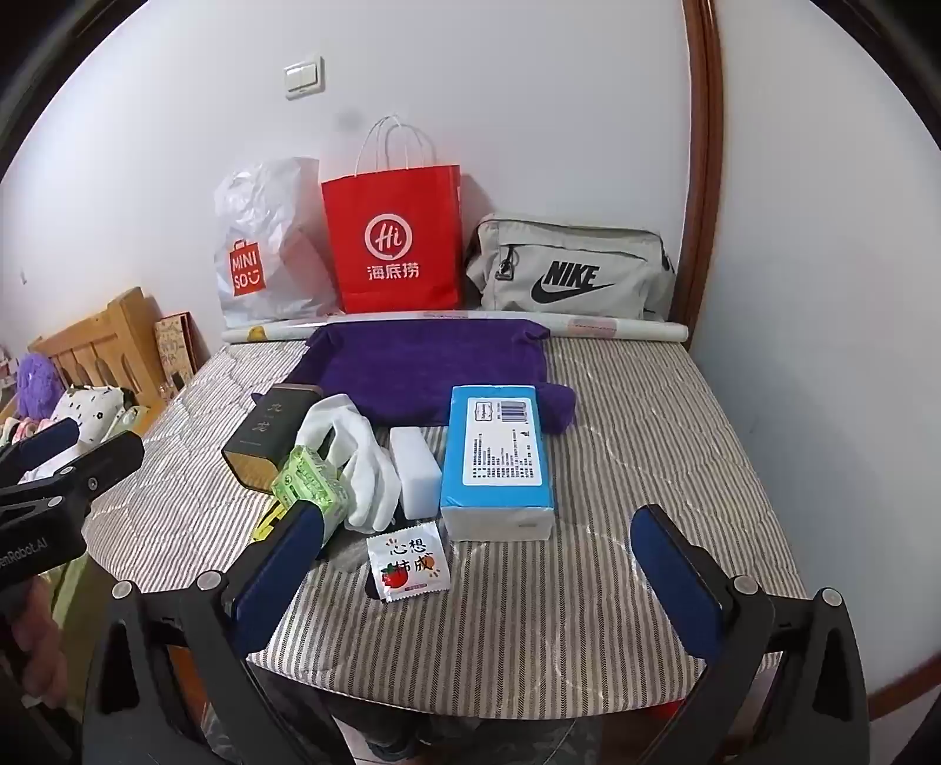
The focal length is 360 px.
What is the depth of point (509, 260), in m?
0.58
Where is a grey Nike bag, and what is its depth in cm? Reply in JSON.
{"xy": [524, 264], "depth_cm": 57.3}
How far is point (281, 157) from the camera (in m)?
0.55
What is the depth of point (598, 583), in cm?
26.6
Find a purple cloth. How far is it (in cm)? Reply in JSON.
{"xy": [400, 370], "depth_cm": 51.1}
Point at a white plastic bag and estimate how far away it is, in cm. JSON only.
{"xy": [272, 275], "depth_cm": 54.0}
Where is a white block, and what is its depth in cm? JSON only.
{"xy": [416, 466], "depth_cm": 30.7}
